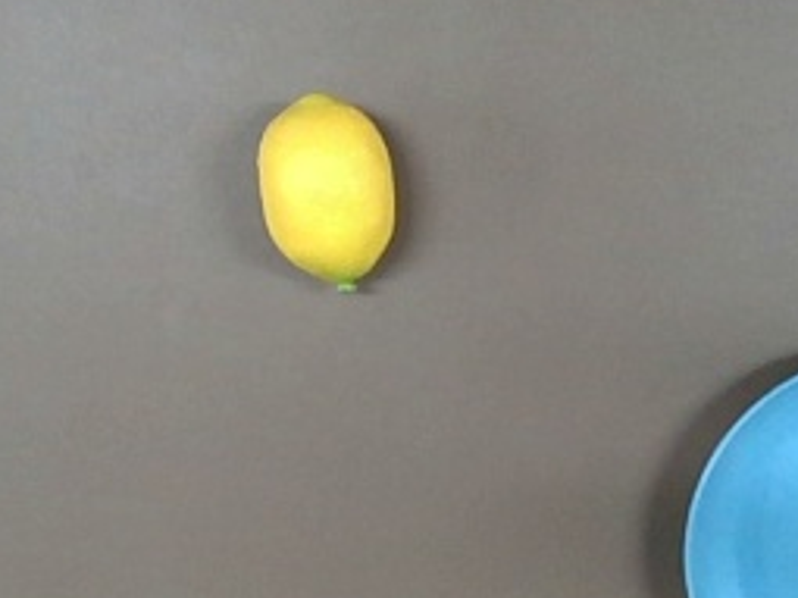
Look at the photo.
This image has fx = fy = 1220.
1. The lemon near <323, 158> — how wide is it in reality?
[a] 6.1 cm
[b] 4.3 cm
a
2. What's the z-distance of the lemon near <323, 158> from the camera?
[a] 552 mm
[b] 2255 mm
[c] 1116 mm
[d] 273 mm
a
